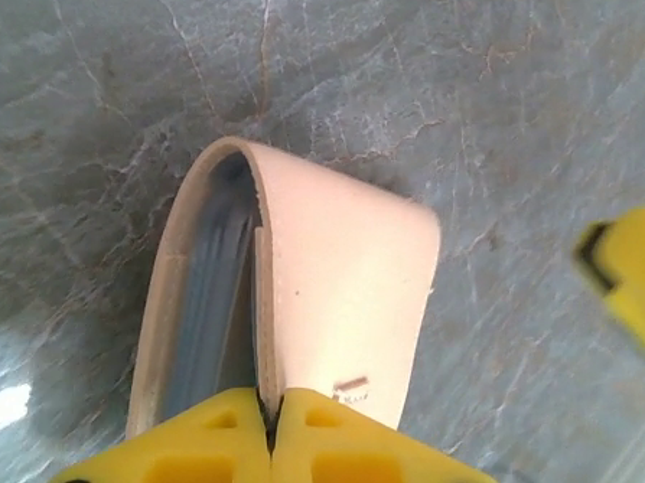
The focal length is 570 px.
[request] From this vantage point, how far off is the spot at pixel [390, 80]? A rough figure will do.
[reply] 17 cm
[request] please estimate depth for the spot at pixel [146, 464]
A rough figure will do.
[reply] 7 cm
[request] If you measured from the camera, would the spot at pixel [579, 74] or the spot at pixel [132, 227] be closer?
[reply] the spot at pixel [132, 227]
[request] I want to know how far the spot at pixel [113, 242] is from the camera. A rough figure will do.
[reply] 11 cm
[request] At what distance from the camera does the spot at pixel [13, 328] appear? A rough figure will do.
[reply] 10 cm
